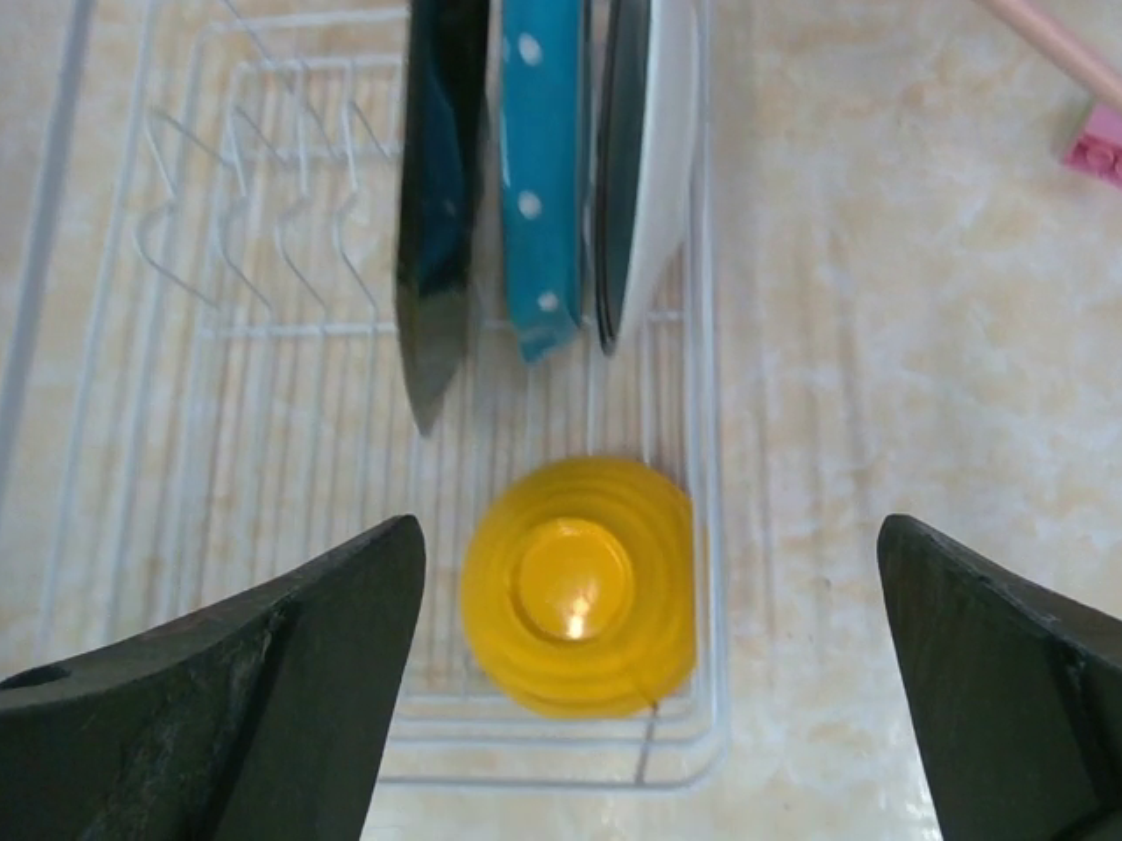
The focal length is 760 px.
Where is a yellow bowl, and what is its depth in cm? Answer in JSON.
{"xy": [575, 577], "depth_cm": 32.2}
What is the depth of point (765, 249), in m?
0.428
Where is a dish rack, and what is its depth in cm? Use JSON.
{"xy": [209, 445], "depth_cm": 42.8}
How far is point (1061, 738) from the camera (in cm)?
8.1
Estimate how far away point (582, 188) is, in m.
0.273
